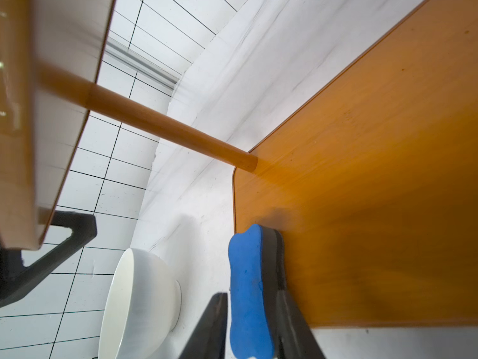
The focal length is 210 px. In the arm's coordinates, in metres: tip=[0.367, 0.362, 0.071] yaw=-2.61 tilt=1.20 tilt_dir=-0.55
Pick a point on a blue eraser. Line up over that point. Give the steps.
Blue eraser: pixel (251, 342)
Spot straight below the gripper: (315, 305)
Error right in the picture ≈ -0.030 m
Error up in the picture ≈ -0.017 m
Picture right, in the arm's axes = (cos(yaw), sin(yaw)) = (cos(-2.61), sin(-2.61)) = (-0.862, -0.507)
Picture up, in the arm's axes = (-sin(yaw), cos(yaw)) = (0.507, -0.862)
Move = error right · picture right + error up · picture up = -0.030 · (-0.862, -0.507) + (-0.017) · (0.507, -0.862) = (0.017, 0.030) m
New position = tip + move = (0.367, 0.362) + (0.017, 0.030) = (0.384, 0.392) m
Length of the move = √(0.017² + 0.030²) = 0.034 m
Lined up before moving (within 0.02 m)? 0.034 ≥ 0.02, so no
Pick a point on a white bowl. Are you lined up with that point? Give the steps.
White bowl: pixel (143, 299)
Spot straight below the gripper: (315, 305)
Error right in the picture ≈ -0.166 m
Error up in the picture ≈ 0.005 m
Picture right, in the arm's axes = (cos(yaw), sin(yaw)) = (cos(-2.61), sin(-2.61)) = (-0.862, -0.507)
Picture up, in the arm's axes = (-sin(yaw), cos(yaw)) = (0.507, -0.862)
Move = error right · picture right + error up · picture up = -0.166 · (-0.862, -0.507) + 0.005 · (0.507, -0.862) = (0.146, 0.080) m
New position = tip + move = (0.367, 0.362) + (0.146, 0.080) = (0.513, 0.442) m
Length of the move = √(0.146² + 0.080²) = 0.166 m
Lined up (within 0.02 m)? 0.166 ≥ 0.02, so no
